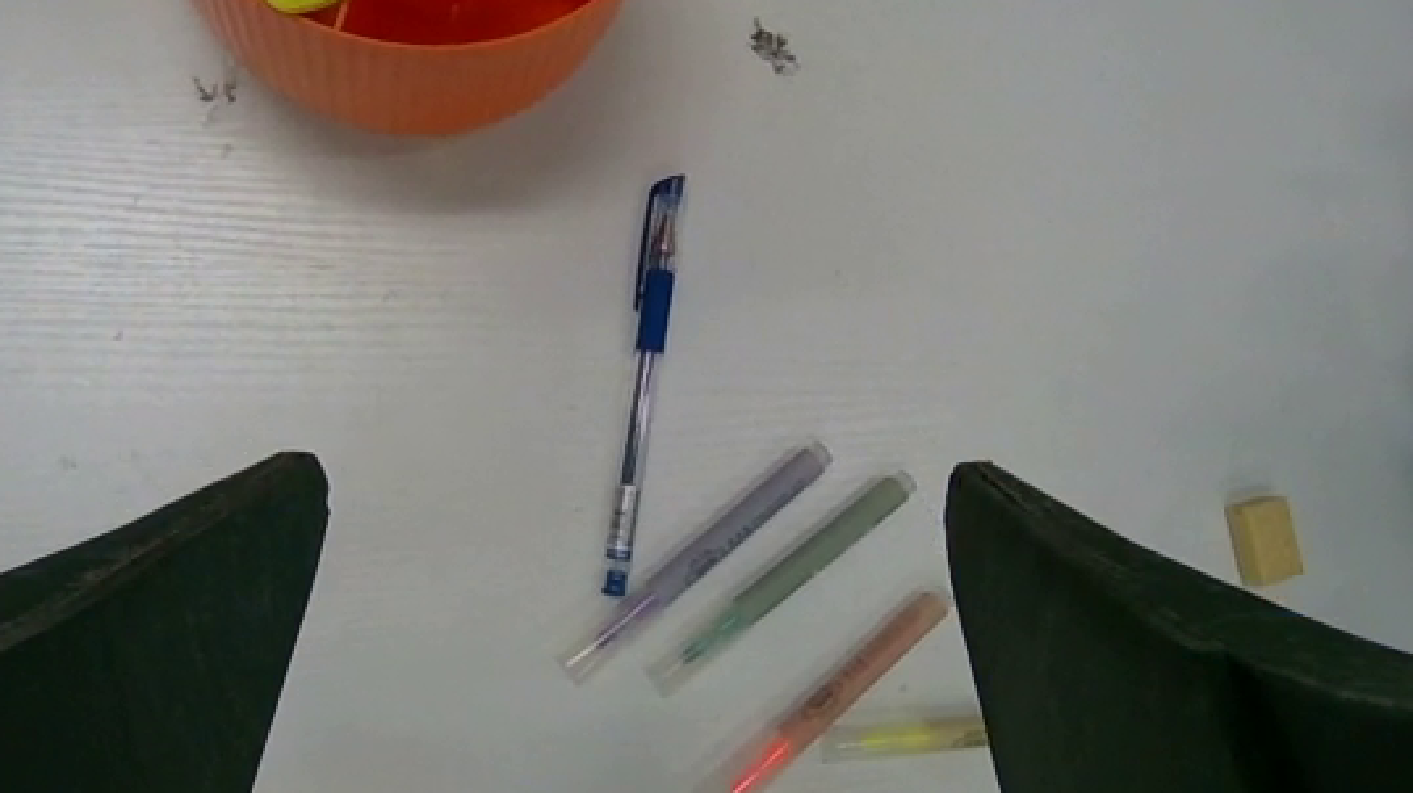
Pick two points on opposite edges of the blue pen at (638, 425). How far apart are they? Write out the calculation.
Real size ≈ 14.6 cm
Endpoints: (620, 595), (666, 180)
Size in the image = √((666 − 620)² + (595 − 180)²) = 418 px
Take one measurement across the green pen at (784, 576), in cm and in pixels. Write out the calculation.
Real size ≈ 11.7 cm
Endpoints: (655, 680), (907, 479)
Size in the image = √((907 − 655)² + (680 − 479)²) = 322 px
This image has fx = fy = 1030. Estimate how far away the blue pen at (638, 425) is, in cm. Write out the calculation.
Distance = focal length × real size / size in the image = 1030 × 14.6 / 418 = 36.0 cm
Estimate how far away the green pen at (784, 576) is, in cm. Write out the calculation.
Distance = focal length × real size / size in the image = 1030 × 11.7 / 322 = 37.4 cm
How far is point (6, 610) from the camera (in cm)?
8.8
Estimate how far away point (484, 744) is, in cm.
33.1
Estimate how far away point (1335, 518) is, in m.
0.44
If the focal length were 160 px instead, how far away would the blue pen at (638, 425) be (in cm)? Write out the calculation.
Distance = focal length × real size / size in the image = 160 × 14.6 / 418 = 5.6 cm
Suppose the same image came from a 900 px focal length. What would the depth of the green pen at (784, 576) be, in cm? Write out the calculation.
Distance = focal length × real size / size in the image = 900 × 11.7 / 322 = 32.7 cm
